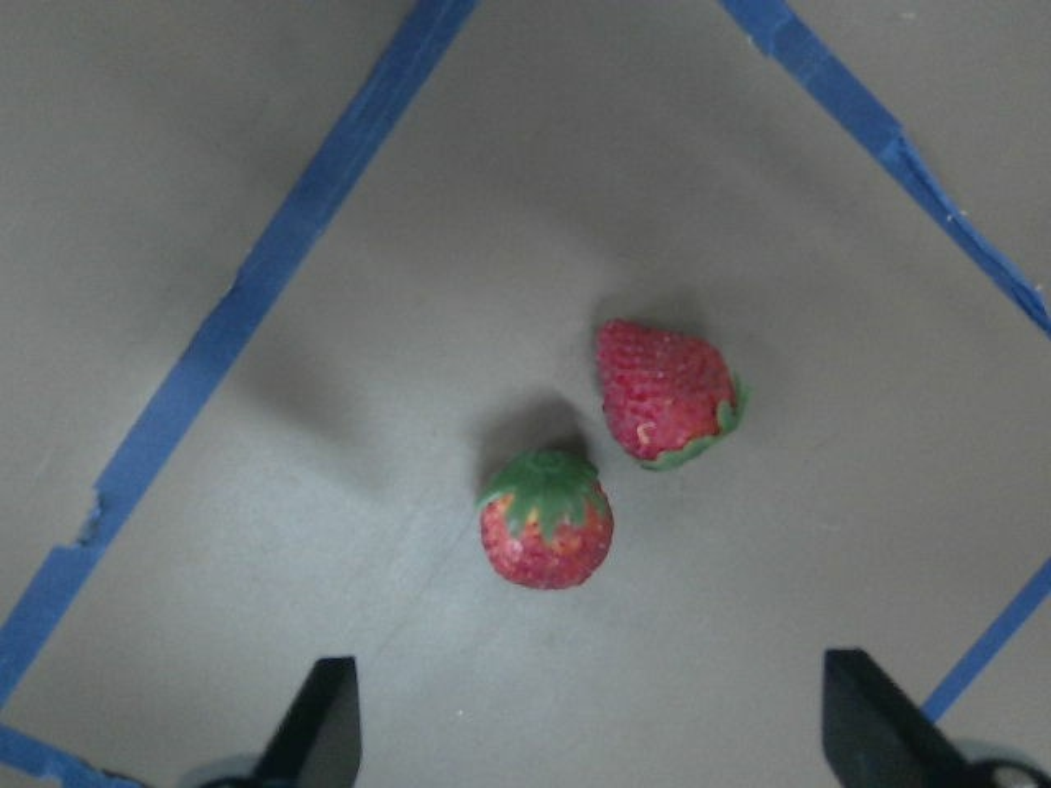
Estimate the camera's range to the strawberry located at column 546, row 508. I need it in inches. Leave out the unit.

6.6

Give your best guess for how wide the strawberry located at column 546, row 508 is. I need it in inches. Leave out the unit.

1.2

